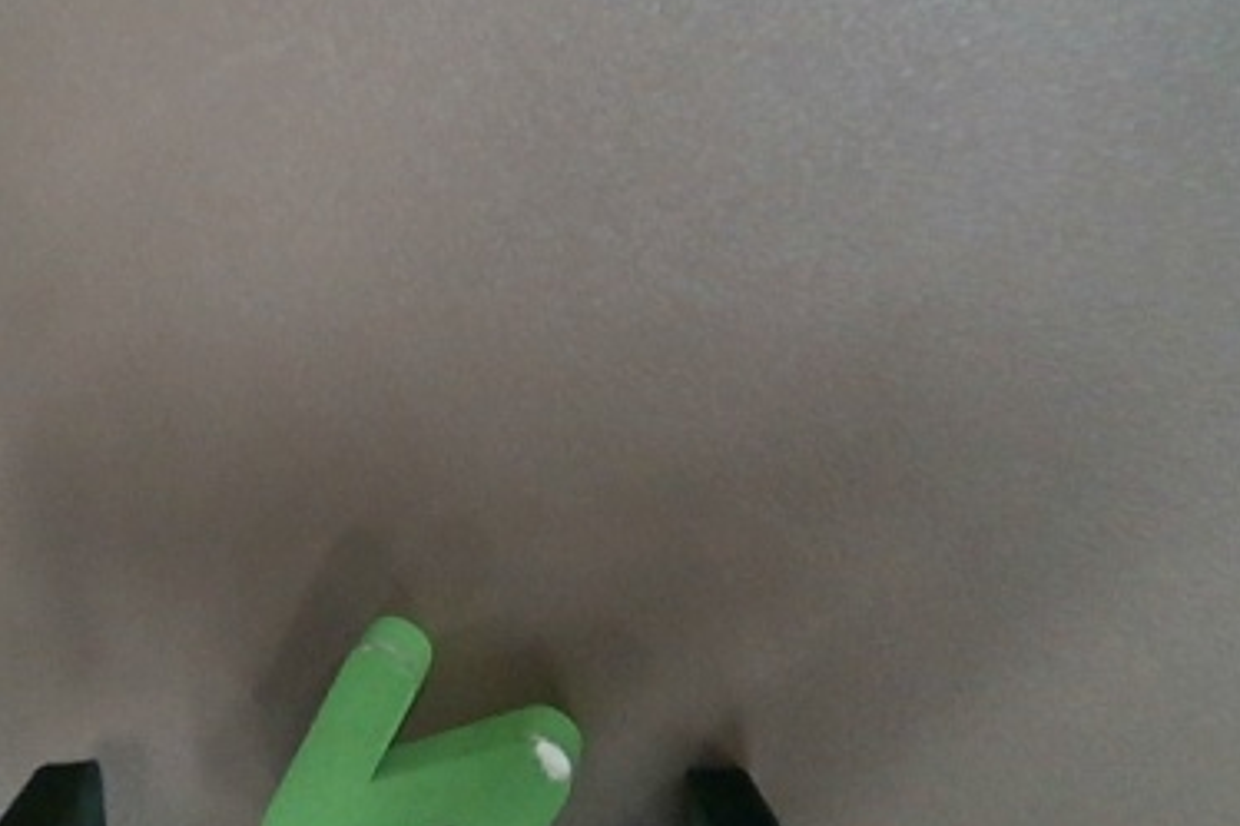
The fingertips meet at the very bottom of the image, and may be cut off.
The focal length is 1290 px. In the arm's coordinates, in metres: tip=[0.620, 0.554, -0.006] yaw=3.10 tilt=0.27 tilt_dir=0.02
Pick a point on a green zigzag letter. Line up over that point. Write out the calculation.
Green zigzag letter: pixel (412, 784)
Where the gripper would land: (394, 804)
Offset right in the picture ~ 0.007 m
Offset up in the picture ~ 0.010 m
Picture right, in the arm's axes = (cos(yaw), sin(yaw)) = (cos(3.10), sin(3.10)) = (-0.999, 0.042)
Picture up, in the arm's axes = (-sin(yaw), cos(yaw)) = (-0.042, -0.999)
Move = offset right * picture right + offset up * picture up = 0.007 * (-0.999, 0.042) + 0.010 * (-0.042, -0.999) = (-0.007, -0.010) m
Target = tip + move = (0.620, 0.554) + (-0.007, -0.010) = (0.613, 0.544) m
Distance to move = sqrt((-0.007)**2 + (-0.010)**2) = 0.012 m
Lined up before moving (within 0.02 m)? 0.012 < 0.02, so yes
